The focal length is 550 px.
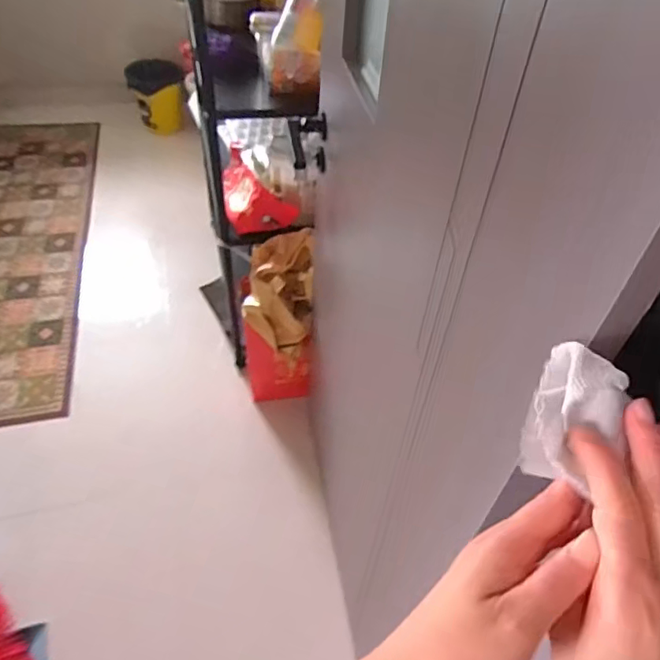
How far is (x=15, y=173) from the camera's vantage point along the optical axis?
249.0cm

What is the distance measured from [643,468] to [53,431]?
1.946 m

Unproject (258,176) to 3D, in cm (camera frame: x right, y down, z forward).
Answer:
(-18.4, -40.1, 145.3)

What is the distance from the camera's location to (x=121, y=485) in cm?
159.4

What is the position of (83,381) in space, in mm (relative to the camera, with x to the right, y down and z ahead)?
(-854, 179, 1977)

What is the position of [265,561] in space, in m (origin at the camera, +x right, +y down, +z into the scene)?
(-0.208, 0.758, 1.807)

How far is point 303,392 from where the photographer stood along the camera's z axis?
1.690 m

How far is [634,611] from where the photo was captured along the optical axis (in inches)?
9.13

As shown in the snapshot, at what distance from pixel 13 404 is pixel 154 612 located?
0.795 m

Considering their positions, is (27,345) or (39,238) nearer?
(27,345)

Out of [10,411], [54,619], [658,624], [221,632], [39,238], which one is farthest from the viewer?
[39,238]

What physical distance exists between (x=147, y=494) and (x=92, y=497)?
0.485ft

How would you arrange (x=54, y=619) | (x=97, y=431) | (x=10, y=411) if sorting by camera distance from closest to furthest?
1. (x=54, y=619)
2. (x=10, y=411)
3. (x=97, y=431)

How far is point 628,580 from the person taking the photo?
9.28 inches

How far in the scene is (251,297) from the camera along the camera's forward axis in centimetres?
146.1

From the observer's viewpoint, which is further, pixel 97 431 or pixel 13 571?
pixel 97 431

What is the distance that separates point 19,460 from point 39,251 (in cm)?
90.2

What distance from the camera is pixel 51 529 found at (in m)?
1.504

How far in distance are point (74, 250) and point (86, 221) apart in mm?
168

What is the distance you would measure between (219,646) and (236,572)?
0.202 metres

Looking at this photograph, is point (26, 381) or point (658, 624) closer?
point (658, 624)

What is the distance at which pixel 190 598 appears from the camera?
162.9 centimetres

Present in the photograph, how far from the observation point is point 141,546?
157.4 centimetres
